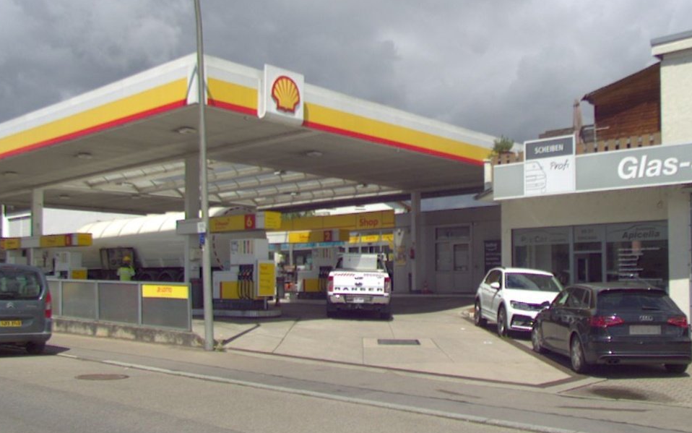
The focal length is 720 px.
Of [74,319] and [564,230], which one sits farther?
[564,230]

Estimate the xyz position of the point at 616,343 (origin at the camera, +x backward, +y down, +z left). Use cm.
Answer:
(-1067, 187, -409)

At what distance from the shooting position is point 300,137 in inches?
766

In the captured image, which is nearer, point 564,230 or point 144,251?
point 564,230

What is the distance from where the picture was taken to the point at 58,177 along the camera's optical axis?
27.0 meters

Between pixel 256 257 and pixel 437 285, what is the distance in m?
12.8

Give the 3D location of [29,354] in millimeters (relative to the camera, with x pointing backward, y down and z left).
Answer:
(-14630, 2718, 6350)

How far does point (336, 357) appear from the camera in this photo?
13548 millimetres

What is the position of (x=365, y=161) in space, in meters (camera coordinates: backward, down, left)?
(-23.94, -1.76, -0.64)

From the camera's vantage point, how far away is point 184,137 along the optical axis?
20081 millimetres

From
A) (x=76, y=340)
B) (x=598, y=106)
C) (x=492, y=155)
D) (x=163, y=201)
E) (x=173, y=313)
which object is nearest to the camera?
(x=173, y=313)

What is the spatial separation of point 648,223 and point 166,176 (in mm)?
17422

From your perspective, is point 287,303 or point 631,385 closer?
point 631,385

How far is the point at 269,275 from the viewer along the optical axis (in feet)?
67.0

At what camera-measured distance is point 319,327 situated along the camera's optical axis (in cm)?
1860

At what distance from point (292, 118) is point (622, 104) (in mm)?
8993

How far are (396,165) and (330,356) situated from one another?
11808mm

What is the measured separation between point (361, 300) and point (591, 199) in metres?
7.09

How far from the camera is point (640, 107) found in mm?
19055

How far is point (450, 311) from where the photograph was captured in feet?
81.5

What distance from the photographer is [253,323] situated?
62.9 feet

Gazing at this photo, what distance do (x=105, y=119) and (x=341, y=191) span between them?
47.1 ft

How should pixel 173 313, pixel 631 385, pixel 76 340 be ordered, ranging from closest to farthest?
1. pixel 631 385
2. pixel 173 313
3. pixel 76 340
